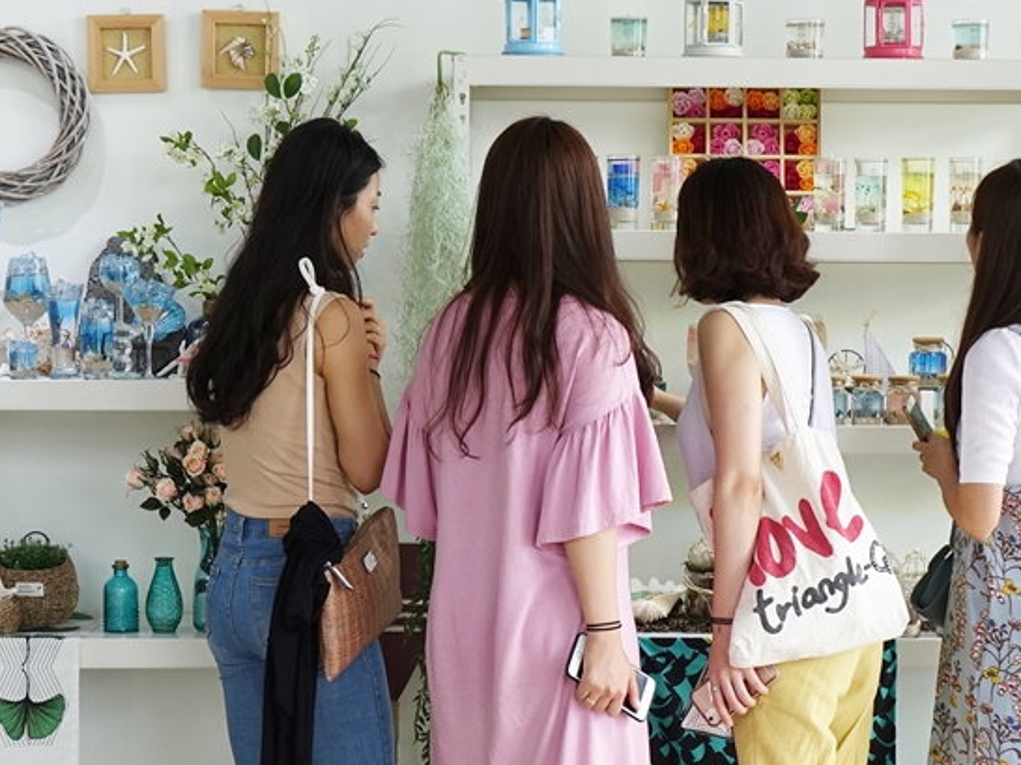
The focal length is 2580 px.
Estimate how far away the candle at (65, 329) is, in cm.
482.3
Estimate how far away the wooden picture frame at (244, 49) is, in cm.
512.6
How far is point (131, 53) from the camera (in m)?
5.104
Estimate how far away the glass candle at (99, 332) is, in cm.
482.1
